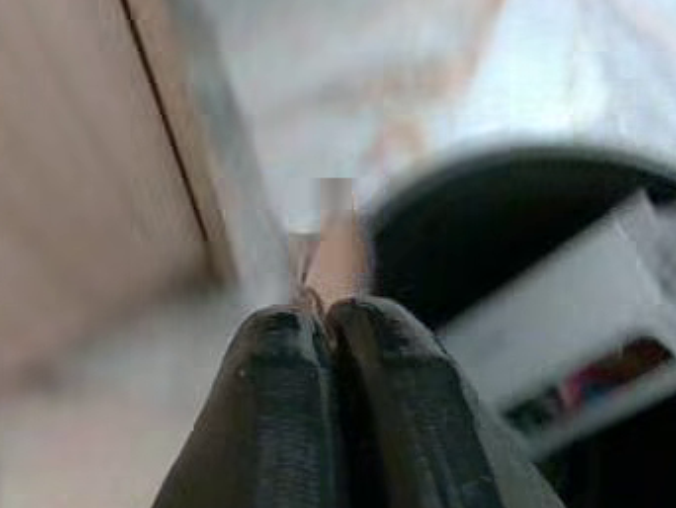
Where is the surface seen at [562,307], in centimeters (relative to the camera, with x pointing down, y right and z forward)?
(3.5, 14.3, 53.2)

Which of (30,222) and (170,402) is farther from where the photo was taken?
(170,402)

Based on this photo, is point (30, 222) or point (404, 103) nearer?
point (30, 222)

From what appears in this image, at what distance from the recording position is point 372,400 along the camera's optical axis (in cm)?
7.0

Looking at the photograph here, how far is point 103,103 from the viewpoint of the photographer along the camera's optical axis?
0.406m

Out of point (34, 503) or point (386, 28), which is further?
point (386, 28)

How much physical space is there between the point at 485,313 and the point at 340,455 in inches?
20.82

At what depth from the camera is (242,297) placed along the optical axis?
73.9cm

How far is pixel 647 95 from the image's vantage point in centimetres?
81.2

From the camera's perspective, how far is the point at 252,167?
2.552 ft

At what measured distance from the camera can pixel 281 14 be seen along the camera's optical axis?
82.9cm

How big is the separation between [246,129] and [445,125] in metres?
0.194

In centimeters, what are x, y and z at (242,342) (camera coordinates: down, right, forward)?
(0.9, -1.0, 7.9)

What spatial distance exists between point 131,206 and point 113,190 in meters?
0.033

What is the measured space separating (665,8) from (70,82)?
67.0 cm

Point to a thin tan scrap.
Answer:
[335,250]

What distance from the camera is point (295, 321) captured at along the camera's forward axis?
0.084m

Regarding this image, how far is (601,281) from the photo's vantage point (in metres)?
0.513
